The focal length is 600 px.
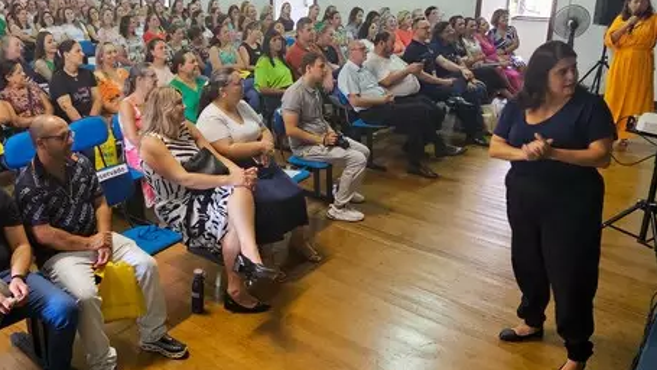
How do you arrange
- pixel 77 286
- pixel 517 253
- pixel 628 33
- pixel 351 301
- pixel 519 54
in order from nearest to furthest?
pixel 77 286
pixel 517 253
pixel 351 301
pixel 628 33
pixel 519 54

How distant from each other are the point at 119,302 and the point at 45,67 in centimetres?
364

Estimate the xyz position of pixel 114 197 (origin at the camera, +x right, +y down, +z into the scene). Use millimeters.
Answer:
(-1249, 73, 3327)

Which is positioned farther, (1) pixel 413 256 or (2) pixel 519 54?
(2) pixel 519 54

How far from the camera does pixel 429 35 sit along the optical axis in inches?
262

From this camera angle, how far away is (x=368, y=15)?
8.58 metres

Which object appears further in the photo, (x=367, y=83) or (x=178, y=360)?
(x=367, y=83)

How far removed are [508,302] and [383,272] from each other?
0.68 m

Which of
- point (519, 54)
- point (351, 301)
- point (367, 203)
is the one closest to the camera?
point (351, 301)

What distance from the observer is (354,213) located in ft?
14.4

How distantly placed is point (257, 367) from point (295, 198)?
3.11 feet

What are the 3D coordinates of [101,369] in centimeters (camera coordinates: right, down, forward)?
(-99, 80, 253)

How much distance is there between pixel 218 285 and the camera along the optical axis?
3410 millimetres

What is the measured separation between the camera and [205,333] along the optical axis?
3009 mm

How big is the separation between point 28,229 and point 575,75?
235 cm

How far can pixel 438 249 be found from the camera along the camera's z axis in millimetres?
4034

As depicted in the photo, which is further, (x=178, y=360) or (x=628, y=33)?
(x=628, y=33)

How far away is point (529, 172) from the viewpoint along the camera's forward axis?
2624 millimetres

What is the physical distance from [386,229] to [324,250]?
56 centimetres

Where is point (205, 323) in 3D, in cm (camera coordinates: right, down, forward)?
(-65, 71, 309)

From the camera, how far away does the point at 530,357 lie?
3052 millimetres

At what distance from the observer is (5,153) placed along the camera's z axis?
338 cm

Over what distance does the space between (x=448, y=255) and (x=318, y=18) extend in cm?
733
